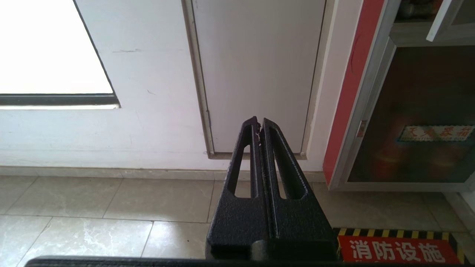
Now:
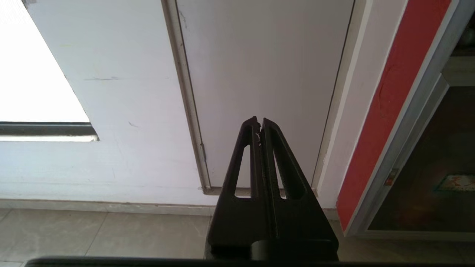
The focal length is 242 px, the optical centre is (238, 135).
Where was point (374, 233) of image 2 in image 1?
[353, 185]
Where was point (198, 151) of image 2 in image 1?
[204, 117]
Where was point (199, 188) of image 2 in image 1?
[205, 153]
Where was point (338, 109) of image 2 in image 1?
[320, 77]
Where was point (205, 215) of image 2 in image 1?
[209, 179]
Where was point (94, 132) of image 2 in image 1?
[117, 101]
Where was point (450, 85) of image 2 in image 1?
[397, 46]
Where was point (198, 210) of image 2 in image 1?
[203, 174]
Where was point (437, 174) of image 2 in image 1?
[398, 125]
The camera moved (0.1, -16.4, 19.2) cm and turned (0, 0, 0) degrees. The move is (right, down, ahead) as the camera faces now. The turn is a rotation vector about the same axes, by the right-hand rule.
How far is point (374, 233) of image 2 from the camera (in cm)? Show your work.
In image 1: (353, 185)
Lens distortion: small
With the camera's turn undone = (353, 185) rotated by (0, 0, 0) degrees = (353, 185)
Parallax in y = 185 - 233 = -48 px
Pixels from centre = 185 - 135 = 50 px
Depth = (focal length * move down - pixels from centre * move ahead) / parallax = (242 * (-16.4) - 50 * 19.2) / (-48) = (-3968.8 - 960) / (-48) = -4928.8 / (-48) = 102.7 cm
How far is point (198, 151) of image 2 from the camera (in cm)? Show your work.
In image 1: (204, 117)
Lens distortion: small
With the camera's turn undone = (204, 117) rotated by (0, 0, 0) degrees = (204, 117)
Parallax in y = 117 - 151 = -34 px
Pixels from centre = 117 - 135 = -18 px
Depth = (focal length * move down - pixels from centre * move ahead) / parallax = (242 * (-16.4) - (-18) * 19.2) / (-34) = (-3968.8 - (-345.6)) / (-34) = -3623.2 / (-34) = 106.6 cm
